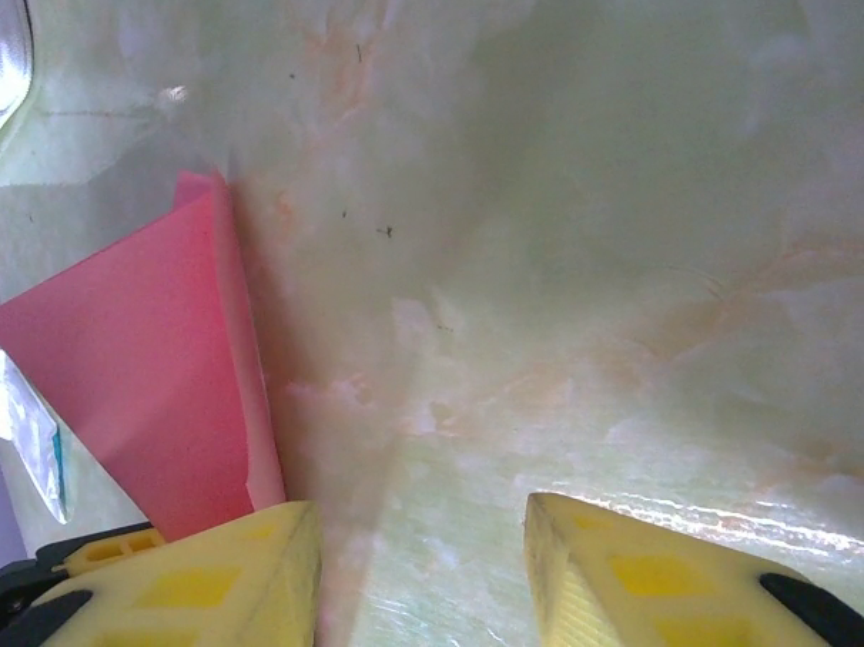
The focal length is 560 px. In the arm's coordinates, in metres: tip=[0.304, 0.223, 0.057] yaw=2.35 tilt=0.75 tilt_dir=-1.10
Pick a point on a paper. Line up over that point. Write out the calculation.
Paper: pixel (133, 341)
Where the gripper would land: (551, 432)
Gap right in the picture: about -0.129 m
Gap up in the picture: about 0.007 m
Picture right, in the arm's axes = (cos(yaw), sin(yaw)) = (cos(2.35), sin(2.35)) = (-0.703, 0.711)
Picture up, in the arm's axes = (-sin(yaw), cos(yaw)) = (-0.711, -0.703)
Move = gap right * picture right + gap up * picture up = -0.129 * (-0.703, 0.711) + 0.007 * (-0.711, -0.703) = (0.086, -0.097) m
New position = tip + move = (0.304, 0.223) + (0.086, -0.097) = (0.390, 0.126) m
Distance to move = sqrt(0.086^2 + (-0.097)^2) = 0.130 m
Already lined up (within 0.02 m)? 0.130 >= 0.02, so no
